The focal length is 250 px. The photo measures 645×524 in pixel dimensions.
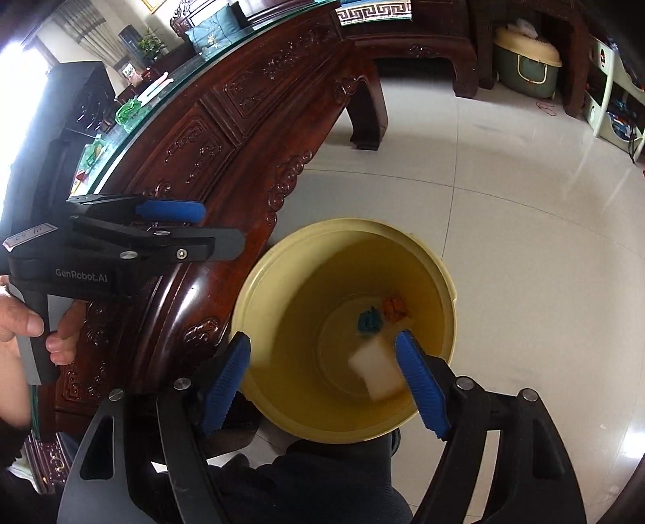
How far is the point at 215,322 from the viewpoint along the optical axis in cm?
31.9

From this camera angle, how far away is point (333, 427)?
0.26 metres

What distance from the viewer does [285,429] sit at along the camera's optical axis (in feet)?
0.81

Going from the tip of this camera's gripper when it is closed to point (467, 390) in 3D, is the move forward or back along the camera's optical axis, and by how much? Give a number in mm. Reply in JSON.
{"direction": "back", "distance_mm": 63}

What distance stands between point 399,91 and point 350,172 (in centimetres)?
56.0

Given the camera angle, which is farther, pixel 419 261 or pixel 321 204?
pixel 321 204

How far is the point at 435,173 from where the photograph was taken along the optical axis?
0.64 metres

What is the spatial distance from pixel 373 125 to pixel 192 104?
1.919 feet

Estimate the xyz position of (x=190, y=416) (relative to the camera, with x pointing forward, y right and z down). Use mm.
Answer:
(61, -42, 47)

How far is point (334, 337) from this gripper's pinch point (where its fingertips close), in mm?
408

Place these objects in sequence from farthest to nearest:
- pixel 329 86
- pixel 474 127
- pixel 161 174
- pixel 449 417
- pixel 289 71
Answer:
1. pixel 474 127
2. pixel 329 86
3. pixel 289 71
4. pixel 161 174
5. pixel 449 417

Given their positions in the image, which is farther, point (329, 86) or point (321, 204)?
point (321, 204)

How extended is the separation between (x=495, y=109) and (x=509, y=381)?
0.97 meters

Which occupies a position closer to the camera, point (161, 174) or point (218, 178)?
point (161, 174)

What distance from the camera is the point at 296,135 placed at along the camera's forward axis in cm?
37.3

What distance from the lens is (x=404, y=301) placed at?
1.593 ft

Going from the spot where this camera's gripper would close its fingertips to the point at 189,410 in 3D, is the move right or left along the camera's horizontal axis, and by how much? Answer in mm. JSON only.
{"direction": "left", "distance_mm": 44}

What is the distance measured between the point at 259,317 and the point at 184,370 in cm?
14.1

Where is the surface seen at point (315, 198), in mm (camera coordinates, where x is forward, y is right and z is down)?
(732, -15, -219)

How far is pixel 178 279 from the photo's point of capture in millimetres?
270

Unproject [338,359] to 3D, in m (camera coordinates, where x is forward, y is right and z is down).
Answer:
(0.499, 0.036, 0.187)

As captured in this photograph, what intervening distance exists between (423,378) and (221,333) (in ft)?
1.01

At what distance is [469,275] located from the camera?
50.5 centimetres

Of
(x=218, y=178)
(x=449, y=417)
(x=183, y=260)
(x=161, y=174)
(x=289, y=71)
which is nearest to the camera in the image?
(x=449, y=417)

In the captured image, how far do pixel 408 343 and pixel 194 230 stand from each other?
4.56 inches

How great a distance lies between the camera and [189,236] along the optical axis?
0.11 metres

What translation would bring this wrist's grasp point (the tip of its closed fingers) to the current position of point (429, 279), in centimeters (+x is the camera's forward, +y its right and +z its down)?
(16.7, 13.9, -2.5)
